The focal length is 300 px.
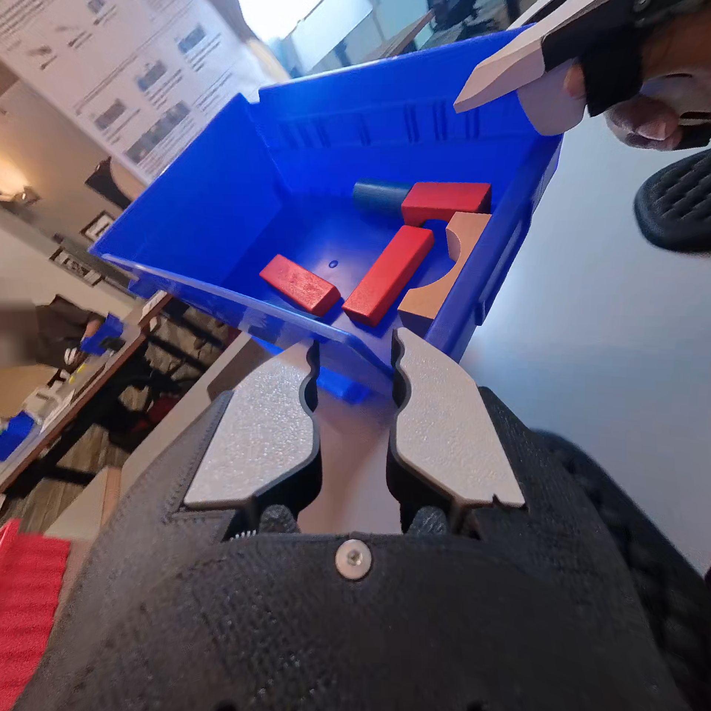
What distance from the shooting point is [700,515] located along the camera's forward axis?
0.611 feet

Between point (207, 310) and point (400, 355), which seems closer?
point (400, 355)

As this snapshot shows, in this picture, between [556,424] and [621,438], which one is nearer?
[621,438]

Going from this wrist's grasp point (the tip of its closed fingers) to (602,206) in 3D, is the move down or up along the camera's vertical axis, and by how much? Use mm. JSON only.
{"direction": "up", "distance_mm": 167}

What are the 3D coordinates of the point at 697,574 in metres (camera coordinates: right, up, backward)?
(0.190, -0.122, -0.166)

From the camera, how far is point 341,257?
0.278m

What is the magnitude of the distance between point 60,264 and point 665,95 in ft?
10.829

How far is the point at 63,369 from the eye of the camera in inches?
75.09

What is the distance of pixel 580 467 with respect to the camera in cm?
21.6

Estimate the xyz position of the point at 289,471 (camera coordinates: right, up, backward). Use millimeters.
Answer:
(-15, -27, -68)

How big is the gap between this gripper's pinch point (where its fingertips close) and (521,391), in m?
0.220

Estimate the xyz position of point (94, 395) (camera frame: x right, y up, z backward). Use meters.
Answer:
(-1.403, -0.216, -1.604)

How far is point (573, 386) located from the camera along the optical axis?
265mm

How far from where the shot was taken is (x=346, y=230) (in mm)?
292

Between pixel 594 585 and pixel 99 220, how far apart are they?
3108mm

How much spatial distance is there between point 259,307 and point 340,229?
195 millimetres

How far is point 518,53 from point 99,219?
301.3 centimetres

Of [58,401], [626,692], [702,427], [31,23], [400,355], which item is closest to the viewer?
[626,692]

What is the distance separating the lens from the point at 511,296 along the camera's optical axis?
35.4 centimetres

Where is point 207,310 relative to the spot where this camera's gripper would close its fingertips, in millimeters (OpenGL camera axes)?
(-111, 25, -81)

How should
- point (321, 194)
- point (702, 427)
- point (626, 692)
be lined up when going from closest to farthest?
1. point (626, 692)
2. point (702, 427)
3. point (321, 194)

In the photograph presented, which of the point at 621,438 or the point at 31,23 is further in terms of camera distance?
the point at 31,23

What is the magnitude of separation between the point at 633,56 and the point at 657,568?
0.886ft

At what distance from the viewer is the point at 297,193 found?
35.1 centimetres

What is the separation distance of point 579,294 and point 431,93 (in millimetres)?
237

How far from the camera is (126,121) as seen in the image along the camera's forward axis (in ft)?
1.482

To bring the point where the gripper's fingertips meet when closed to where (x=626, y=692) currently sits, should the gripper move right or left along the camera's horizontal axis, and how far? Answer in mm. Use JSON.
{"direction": "right", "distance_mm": 35}
